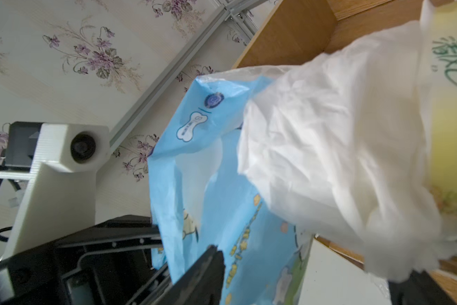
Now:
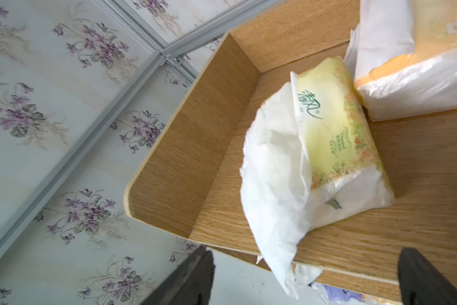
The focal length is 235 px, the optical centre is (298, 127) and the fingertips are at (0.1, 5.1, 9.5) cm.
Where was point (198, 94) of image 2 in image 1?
[270, 33]
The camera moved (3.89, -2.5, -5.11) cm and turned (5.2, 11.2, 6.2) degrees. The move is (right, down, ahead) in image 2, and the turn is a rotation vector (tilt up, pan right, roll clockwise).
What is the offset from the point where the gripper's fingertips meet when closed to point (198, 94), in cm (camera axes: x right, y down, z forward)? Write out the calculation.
In image 1: (270, 33)
Lens distortion: small, but non-square pixels can throw off triangulation
Depth ≈ 29.4 cm
Right of the camera ≈ -12.6 cm
Down from the camera ≈ -3.9 cm
Offset = (right, down, depth) − fingertips = (-12.6, -3.9, 29.4) − (0.1, 5.1, 9.5) = (-12.7, -9.0, 19.9) cm
Would the fingertips close on that exact spot? no
